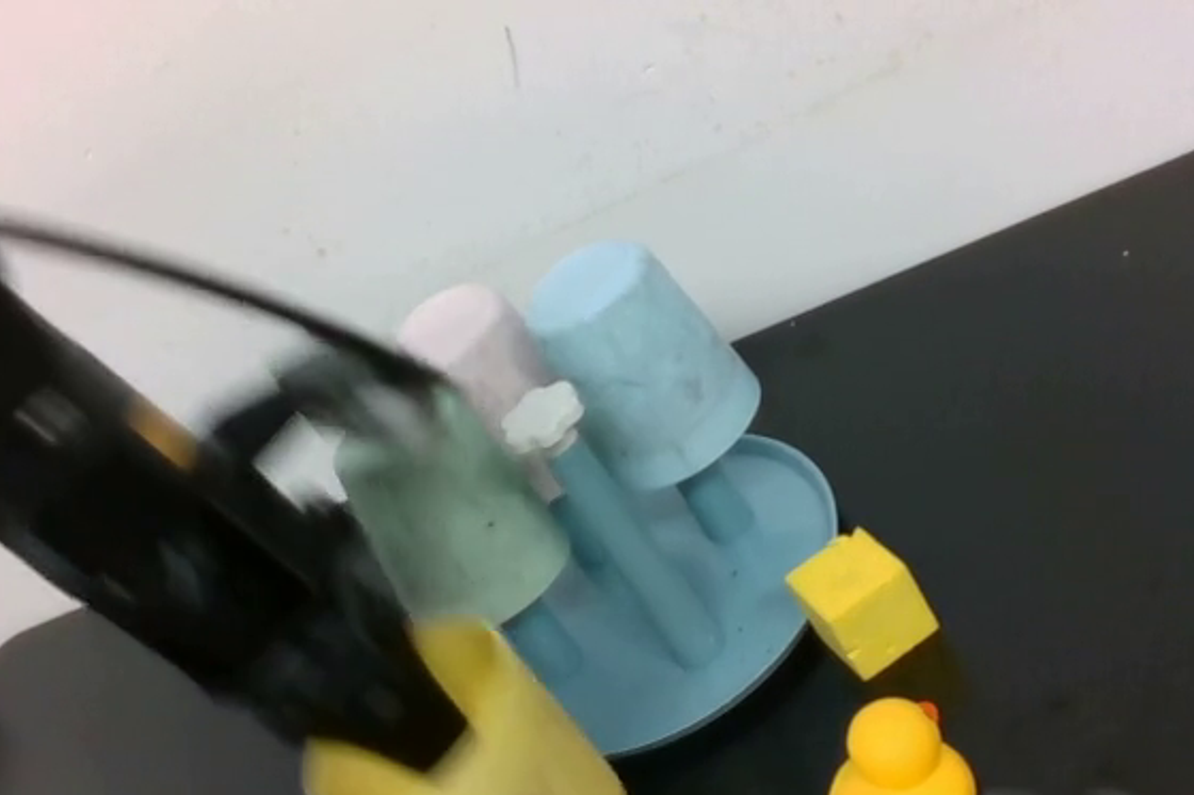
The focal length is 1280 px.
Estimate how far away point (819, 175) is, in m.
0.52
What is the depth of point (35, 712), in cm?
65.8
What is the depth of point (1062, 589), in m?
0.39
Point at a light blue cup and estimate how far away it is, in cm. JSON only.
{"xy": [670, 399], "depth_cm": 43.5}
